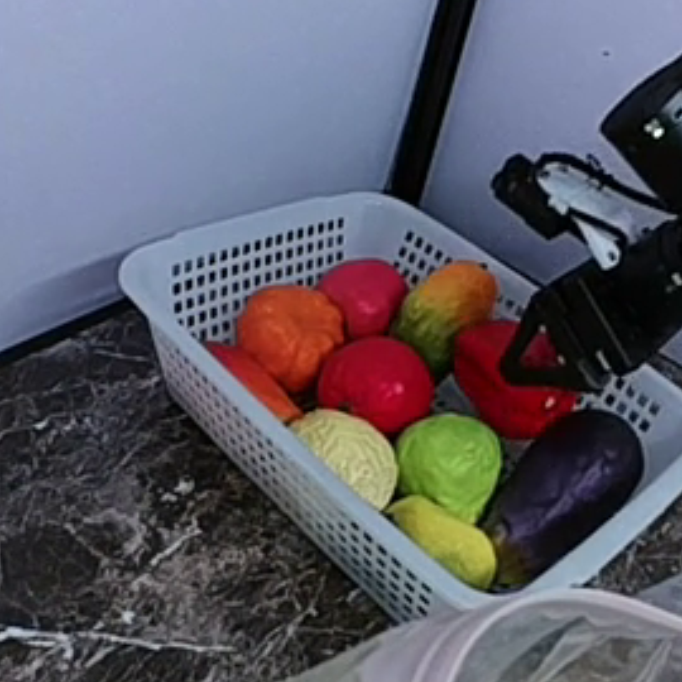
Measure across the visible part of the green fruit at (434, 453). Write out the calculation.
Real size ≈ 6.5 cm
Endpoints: (401, 439), (495, 481)
Size in the image = √((495 − 401)² + (481 − 439)²) = 103 px
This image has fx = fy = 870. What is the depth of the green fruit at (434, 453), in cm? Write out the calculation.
Distance from the camera = focal length × real size / size in the image = 870 × 6.5 / 103 = 54.9 cm
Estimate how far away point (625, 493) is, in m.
0.54
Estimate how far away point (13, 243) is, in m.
0.59
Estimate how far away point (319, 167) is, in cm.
86.4
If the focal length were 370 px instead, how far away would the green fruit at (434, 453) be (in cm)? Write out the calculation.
Distance from the camera = focal length × real size / size in the image = 370 × 6.5 / 103 = 23.3 cm
